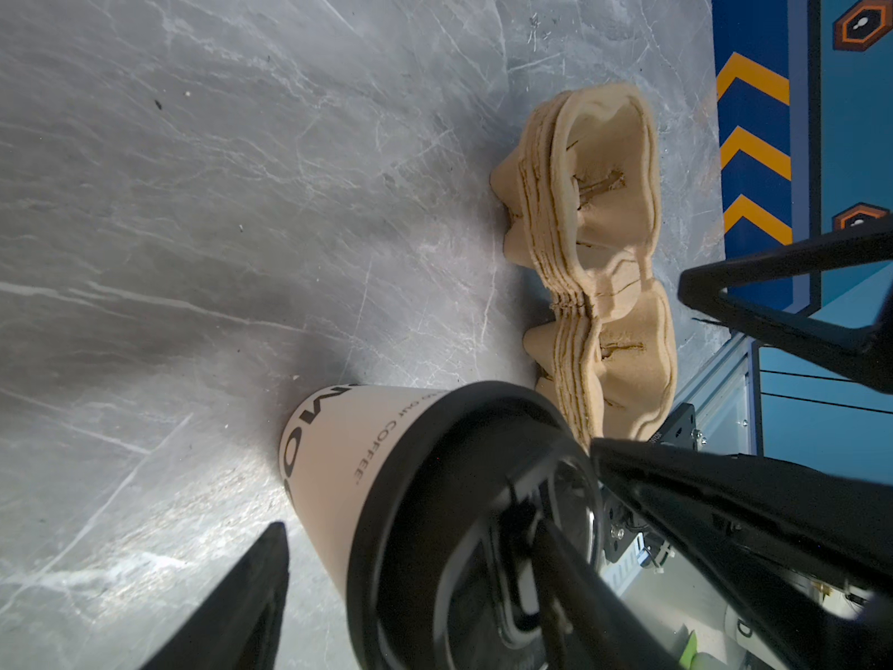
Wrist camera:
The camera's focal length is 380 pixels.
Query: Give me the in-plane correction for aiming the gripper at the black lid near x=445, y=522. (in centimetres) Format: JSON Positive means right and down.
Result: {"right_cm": 0.7, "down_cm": -1.2}
